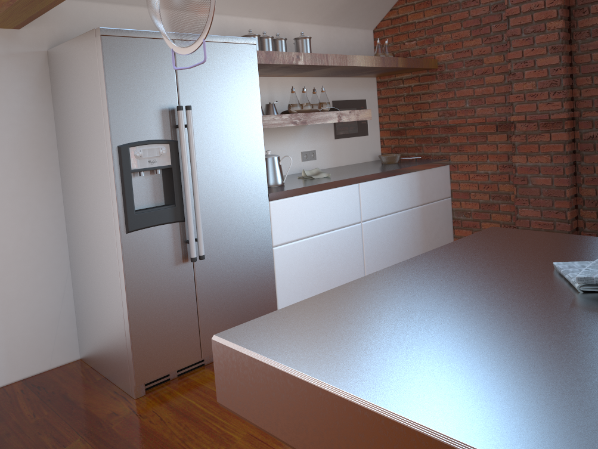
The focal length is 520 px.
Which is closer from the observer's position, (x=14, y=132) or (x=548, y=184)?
(x=14, y=132)

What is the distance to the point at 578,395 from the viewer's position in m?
0.68

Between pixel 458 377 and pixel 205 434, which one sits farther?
pixel 205 434

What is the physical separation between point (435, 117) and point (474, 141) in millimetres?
413

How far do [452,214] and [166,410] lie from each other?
2896 millimetres

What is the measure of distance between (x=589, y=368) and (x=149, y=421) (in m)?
2.12

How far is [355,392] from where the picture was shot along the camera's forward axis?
28.8 inches

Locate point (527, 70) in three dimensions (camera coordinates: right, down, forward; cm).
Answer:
(163, -109, 364)

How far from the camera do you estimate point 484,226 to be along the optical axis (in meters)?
4.28

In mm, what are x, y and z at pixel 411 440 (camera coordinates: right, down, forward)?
(134, 254, 659)

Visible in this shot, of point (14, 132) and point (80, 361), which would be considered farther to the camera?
point (80, 361)

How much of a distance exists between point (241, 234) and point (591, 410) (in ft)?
7.92

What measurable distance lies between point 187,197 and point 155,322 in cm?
63

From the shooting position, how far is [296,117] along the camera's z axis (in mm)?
3249

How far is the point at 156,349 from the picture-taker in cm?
268

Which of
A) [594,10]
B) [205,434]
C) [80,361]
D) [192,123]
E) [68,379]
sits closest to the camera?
[205,434]

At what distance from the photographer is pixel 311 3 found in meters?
3.91

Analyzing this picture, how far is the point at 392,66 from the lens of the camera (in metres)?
3.86

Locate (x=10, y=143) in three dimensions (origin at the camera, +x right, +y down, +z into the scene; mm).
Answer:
(-1537, -431, 2761)

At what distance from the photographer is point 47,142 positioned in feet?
9.47

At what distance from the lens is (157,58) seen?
8.21ft

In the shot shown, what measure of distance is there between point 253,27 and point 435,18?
156 cm

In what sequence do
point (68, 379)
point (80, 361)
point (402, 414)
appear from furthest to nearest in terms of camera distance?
point (80, 361) > point (68, 379) > point (402, 414)
